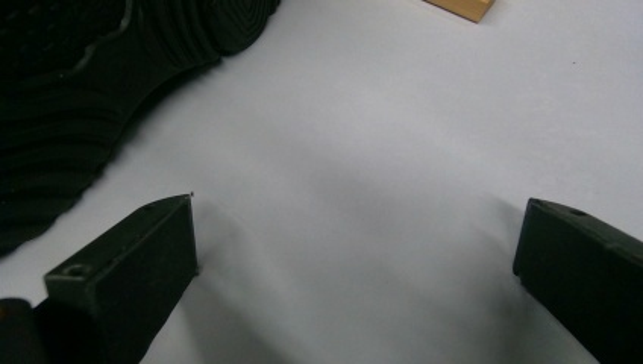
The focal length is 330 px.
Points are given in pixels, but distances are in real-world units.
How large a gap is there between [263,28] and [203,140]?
0.198ft

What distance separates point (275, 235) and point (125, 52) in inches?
3.00

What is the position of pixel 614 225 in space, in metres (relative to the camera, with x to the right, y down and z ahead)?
(0.096, 0.014, 0.107)

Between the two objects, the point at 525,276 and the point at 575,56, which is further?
the point at 575,56

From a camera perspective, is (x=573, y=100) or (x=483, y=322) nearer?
(x=483, y=322)

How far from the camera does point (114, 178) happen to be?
0.12 m

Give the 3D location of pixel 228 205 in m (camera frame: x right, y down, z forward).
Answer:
(-0.032, 0.008, 0.115)

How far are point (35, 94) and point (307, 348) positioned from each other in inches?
4.10

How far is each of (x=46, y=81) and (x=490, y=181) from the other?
5.55 inches

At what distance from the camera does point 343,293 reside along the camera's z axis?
10.1 centimetres

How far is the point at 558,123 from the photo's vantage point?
0.12 metres

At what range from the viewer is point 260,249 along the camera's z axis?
10.8 centimetres

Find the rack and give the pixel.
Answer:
(463, 6)

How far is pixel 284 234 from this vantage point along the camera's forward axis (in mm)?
110

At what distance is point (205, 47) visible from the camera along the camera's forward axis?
0.13m

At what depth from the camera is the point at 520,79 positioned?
133 mm

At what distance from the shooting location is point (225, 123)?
129 mm

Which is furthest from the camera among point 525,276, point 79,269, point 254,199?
point 254,199
